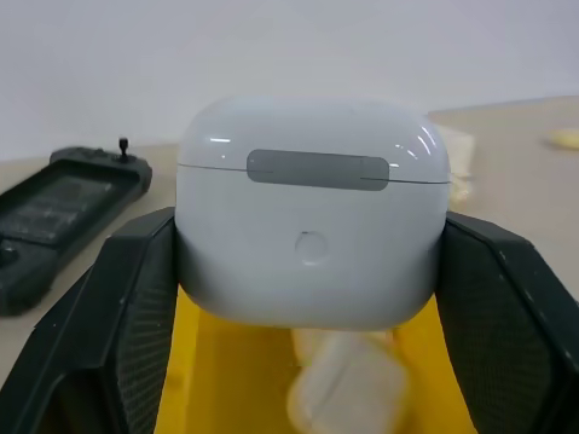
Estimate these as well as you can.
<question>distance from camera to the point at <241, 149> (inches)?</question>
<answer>About 3.4 inches.</answer>
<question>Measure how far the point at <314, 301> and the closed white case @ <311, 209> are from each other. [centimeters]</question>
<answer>About 1.7 centimeters.</answer>
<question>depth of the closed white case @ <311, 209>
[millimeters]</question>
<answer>About 87 millimeters.</answer>
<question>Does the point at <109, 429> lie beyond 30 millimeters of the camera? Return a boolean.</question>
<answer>True</answer>
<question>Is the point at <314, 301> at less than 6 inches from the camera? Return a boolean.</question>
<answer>True</answer>
